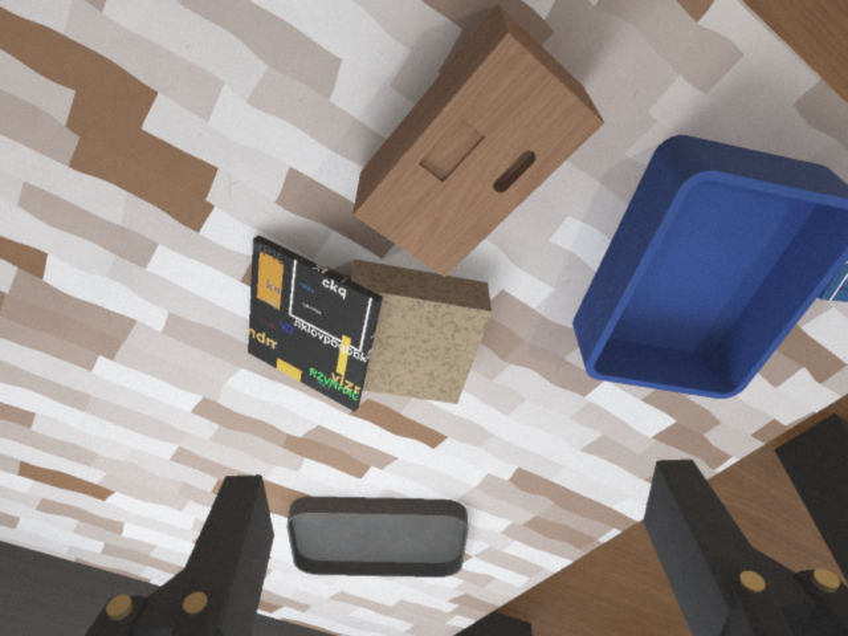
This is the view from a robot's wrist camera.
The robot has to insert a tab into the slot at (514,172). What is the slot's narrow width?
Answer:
Approximately 9 millimetres.
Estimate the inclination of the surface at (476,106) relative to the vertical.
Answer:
Approximately 90 degrees.
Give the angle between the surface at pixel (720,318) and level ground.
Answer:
Approximately 0 degrees.
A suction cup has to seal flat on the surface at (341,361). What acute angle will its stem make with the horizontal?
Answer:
Approximately 63 degrees.
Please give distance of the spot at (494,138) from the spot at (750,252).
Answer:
Approximately 238 millimetres.
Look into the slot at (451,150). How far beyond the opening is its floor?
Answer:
Approximately 3 millimetres.
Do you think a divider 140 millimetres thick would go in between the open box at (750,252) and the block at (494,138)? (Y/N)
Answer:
N.
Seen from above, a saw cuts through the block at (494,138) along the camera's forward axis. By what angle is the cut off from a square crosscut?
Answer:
Approximately 51 degrees.
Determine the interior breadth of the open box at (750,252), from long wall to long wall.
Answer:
Approximately 121 millimetres.
